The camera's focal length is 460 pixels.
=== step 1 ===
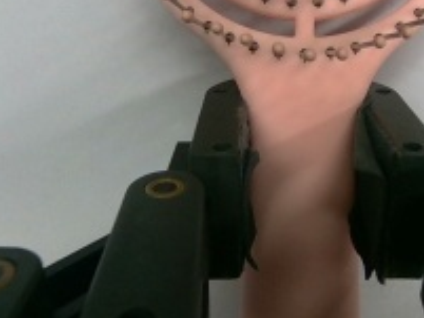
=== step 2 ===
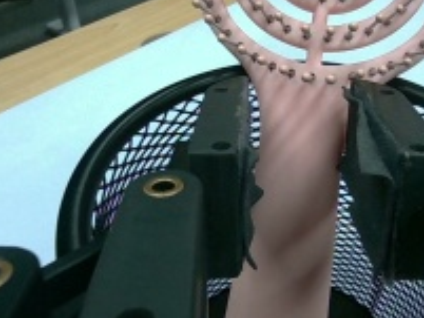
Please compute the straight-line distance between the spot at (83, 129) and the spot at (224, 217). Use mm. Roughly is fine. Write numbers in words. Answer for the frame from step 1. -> Fifty-three millimetres
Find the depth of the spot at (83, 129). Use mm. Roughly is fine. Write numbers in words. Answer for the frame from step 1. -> One hundred seventeen millimetres
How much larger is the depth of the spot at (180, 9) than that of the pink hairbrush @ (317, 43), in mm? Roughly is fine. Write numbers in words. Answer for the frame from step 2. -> Three hundred forty-seven millimetres
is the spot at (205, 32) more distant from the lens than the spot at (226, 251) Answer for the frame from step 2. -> Yep
